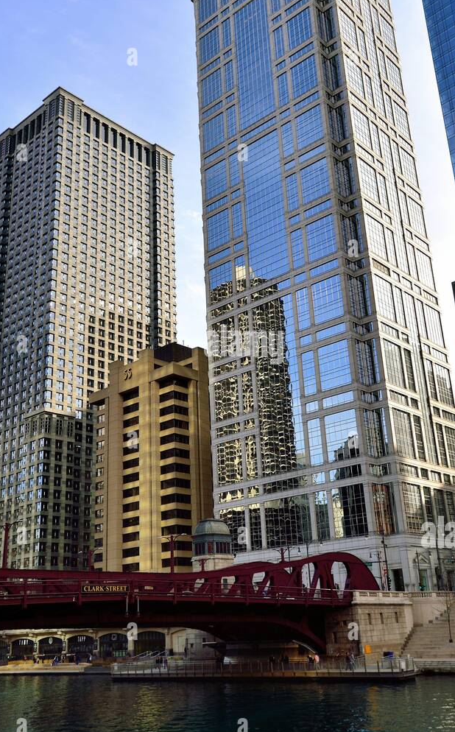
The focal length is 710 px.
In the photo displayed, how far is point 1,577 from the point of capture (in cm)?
4122

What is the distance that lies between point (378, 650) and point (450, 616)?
9.74 m

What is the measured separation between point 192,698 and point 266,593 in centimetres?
1035

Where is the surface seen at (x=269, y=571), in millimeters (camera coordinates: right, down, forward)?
(3683, 18348, 61985)

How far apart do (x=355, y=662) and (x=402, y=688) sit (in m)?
9.67

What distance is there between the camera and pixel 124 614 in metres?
47.0

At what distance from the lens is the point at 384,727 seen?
1436 inches

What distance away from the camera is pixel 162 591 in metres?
52.0

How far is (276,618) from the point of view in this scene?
60177mm

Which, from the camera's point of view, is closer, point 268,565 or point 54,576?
point 54,576

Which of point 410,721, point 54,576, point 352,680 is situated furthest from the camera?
point 352,680

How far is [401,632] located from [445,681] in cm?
1642

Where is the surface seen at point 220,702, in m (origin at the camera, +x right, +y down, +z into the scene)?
(-0.53, 25.73, 53.30)

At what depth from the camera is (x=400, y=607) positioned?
7151cm

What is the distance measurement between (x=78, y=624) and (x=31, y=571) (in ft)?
14.9

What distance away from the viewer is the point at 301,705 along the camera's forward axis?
47559mm

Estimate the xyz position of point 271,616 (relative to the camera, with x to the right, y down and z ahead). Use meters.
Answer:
(3.73, 21.49, 59.60)

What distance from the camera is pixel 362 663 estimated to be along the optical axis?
61.2 m

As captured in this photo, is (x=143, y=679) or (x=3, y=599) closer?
(x=3, y=599)

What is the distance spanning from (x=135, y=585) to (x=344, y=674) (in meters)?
23.3

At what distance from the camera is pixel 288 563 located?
64.4 m

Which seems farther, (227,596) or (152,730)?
(227,596)

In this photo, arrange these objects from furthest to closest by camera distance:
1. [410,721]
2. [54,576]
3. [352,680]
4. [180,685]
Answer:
[180,685], [352,680], [54,576], [410,721]
